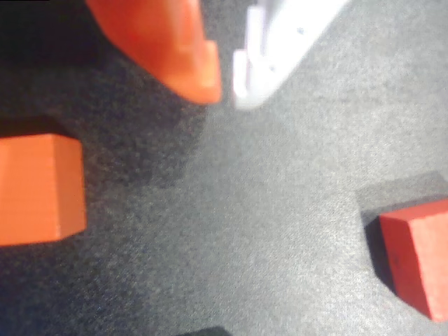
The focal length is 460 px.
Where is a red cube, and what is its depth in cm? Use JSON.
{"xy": [421, 259], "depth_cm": 12.6}
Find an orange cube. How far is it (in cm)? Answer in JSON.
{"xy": [38, 189], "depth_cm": 12.6}
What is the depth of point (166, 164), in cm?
15.5
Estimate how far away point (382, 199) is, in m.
0.155
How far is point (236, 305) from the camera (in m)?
0.153
